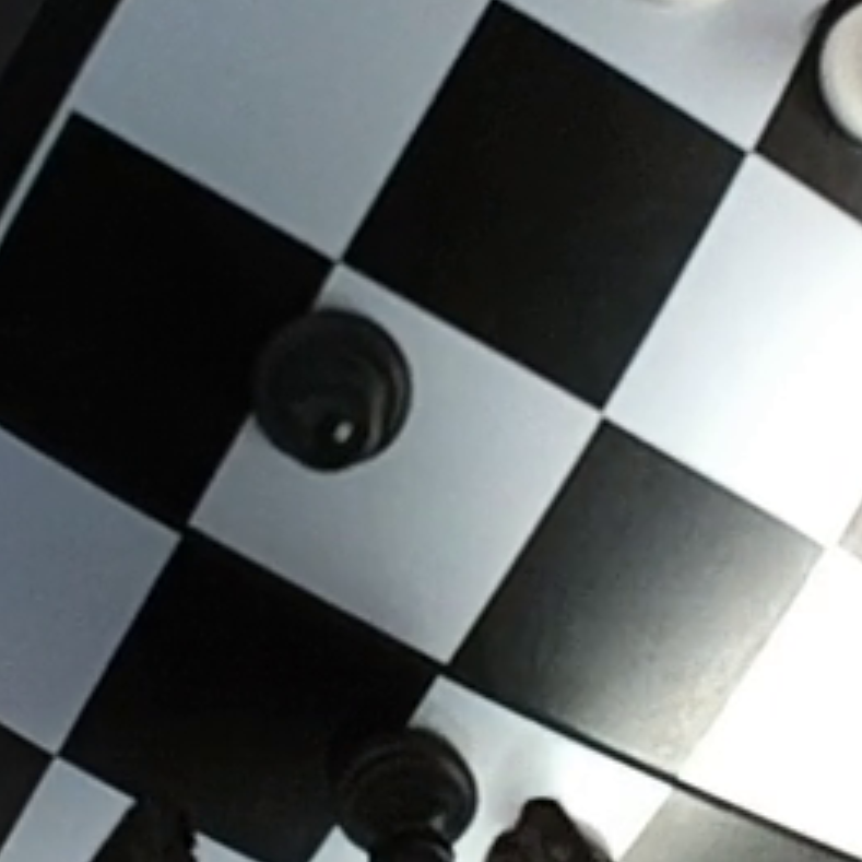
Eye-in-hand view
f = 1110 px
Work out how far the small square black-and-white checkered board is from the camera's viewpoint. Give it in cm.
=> 11.2cm
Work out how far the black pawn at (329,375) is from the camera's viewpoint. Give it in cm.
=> 10.8cm
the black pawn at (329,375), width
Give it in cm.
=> 1.5cm
